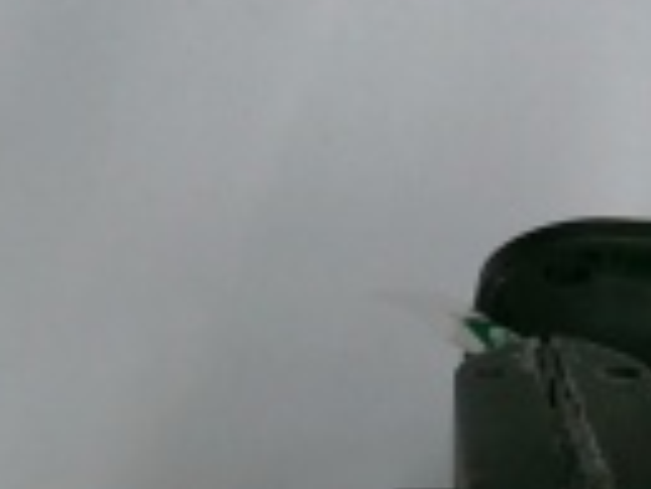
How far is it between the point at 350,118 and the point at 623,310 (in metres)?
0.174

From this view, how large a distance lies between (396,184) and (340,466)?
84mm

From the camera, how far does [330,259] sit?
319 millimetres

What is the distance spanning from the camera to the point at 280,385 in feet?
1.018

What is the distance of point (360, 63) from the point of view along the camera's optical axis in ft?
1.099

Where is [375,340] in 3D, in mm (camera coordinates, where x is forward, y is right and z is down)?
(312, 15, 28)

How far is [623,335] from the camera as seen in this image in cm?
17.2

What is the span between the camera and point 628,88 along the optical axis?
12.96 inches

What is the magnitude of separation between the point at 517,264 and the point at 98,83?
207 millimetres

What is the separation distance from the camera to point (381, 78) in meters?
0.334

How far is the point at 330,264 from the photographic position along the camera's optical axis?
0.319 metres

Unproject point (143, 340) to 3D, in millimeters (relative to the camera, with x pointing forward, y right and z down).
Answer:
(316, -50, 28)

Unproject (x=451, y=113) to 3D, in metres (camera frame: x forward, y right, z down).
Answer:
(0.330, 0.038, -0.038)

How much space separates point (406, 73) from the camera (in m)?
0.333

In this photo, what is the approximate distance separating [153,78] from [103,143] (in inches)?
0.97

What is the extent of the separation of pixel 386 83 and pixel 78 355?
119mm

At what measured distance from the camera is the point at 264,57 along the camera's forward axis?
337 millimetres
